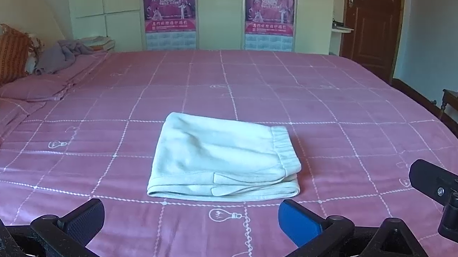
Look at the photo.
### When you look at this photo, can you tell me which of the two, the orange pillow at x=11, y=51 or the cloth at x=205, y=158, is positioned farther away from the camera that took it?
The orange pillow, I'd say.

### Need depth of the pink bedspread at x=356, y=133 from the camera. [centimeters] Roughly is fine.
I'd say 67 cm.

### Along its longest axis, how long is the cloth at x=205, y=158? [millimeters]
302 mm or so.

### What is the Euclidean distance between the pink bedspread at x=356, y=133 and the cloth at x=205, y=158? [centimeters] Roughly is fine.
It's about 48 cm.

